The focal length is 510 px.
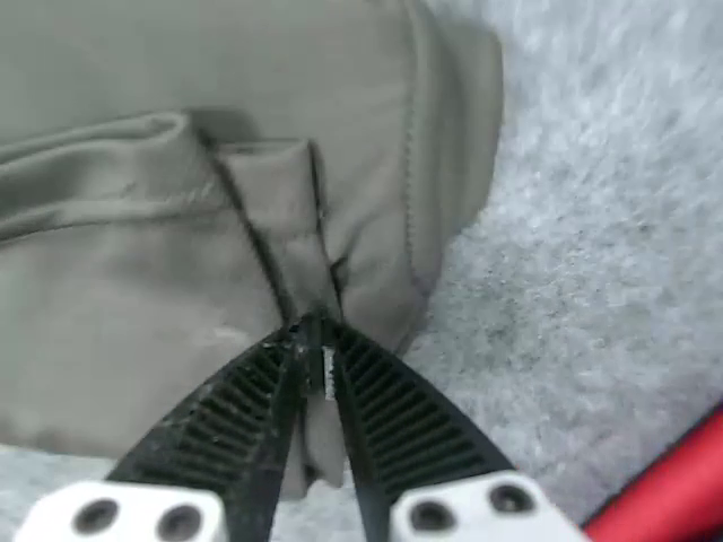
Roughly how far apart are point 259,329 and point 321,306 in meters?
0.018

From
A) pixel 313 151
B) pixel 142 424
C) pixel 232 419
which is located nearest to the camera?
pixel 232 419

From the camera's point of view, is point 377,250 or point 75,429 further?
point 75,429

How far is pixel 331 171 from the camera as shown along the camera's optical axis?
117mm

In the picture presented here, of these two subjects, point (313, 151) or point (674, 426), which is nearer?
point (313, 151)

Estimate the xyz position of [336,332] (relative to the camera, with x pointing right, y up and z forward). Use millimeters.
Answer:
(-5, -17, 126)

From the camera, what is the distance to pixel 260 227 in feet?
0.401

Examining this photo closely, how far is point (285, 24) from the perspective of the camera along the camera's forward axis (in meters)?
0.103

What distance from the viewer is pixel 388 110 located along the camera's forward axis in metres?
0.110

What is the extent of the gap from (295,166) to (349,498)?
10.9 centimetres

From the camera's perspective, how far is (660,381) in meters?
0.141

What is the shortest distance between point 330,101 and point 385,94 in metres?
0.012

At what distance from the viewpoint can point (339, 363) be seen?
0.116m

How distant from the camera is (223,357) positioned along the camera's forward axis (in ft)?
0.449

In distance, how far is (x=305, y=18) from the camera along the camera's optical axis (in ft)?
0.336

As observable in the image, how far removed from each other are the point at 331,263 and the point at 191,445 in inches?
2.10

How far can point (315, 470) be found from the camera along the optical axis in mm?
152

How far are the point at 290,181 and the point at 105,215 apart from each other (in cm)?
4.5

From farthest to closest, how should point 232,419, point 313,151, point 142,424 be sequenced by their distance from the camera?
point 142,424 → point 313,151 → point 232,419

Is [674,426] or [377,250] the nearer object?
[377,250]

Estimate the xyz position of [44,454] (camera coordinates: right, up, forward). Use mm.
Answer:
(-95, -58, 157)

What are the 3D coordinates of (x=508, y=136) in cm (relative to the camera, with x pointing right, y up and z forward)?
(3.4, 2.9, 11.4)

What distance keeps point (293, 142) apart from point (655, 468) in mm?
138
